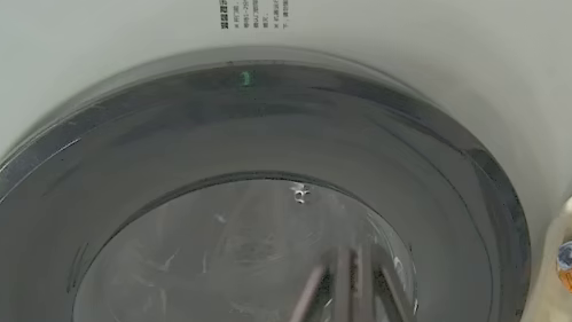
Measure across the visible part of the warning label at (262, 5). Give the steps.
Actual size ≈ 4.4 cm
Edges: (218, 5), (289, 5)
Apparent size = 289 − 218 = 71 px
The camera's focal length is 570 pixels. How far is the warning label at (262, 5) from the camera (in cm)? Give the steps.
Depth = focal length × actual size ÷ apparent size = 570 × 4.4 ÷ 71 = 35.3 cm
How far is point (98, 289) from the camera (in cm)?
44.6
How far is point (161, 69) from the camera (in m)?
0.361
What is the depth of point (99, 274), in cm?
43.7
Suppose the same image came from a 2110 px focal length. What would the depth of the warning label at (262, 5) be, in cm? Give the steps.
Depth = focal length × actual size ÷ apparent size = 2110 × 4.4 ÷ 71 = 130.8 cm
